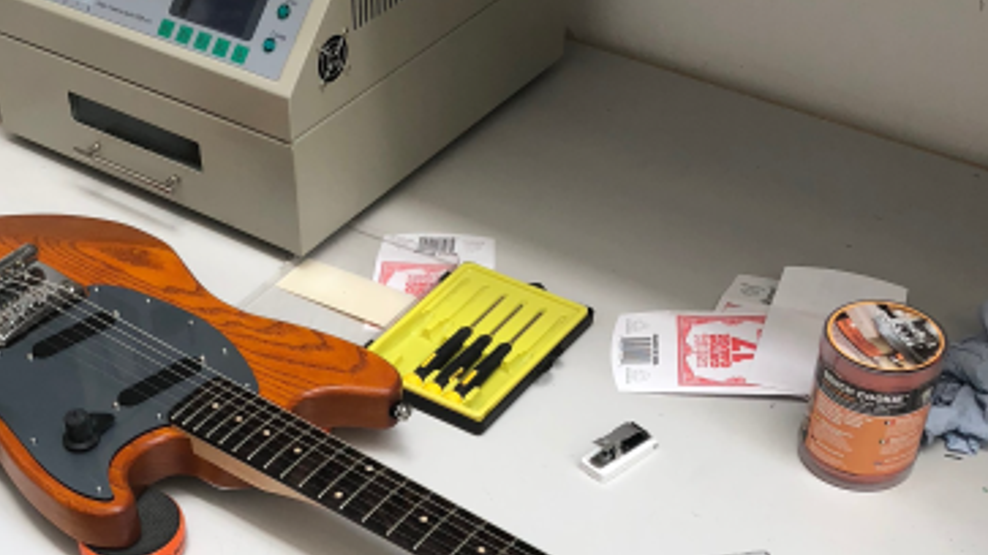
How wide is the yellow box where the fingers would close on it (centimeters)? Digits only.
11

The varnish can at (872, 395) — how long is it (centimeters)? Digits only.
13

Do you know how wide the varnish can at (872, 395) is (centimeters)? Digits only.
8

How far back from the lens is the yellow box (centimeters)? Digits only.
145

